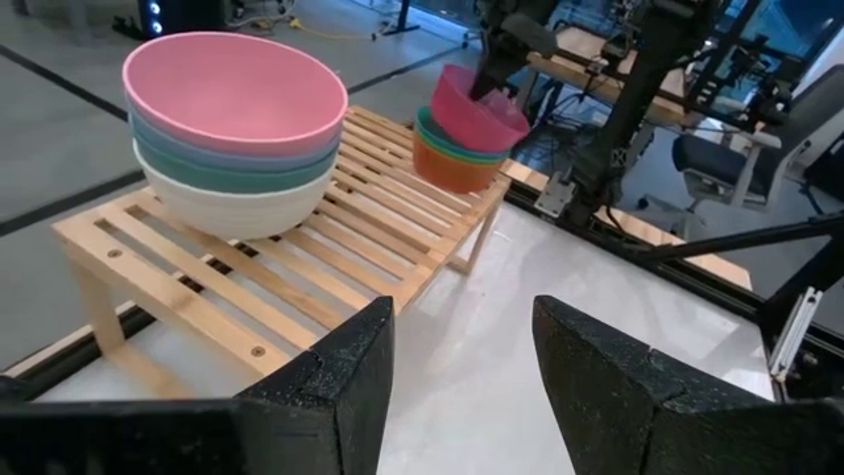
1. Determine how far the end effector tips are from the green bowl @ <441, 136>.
15.4 inches
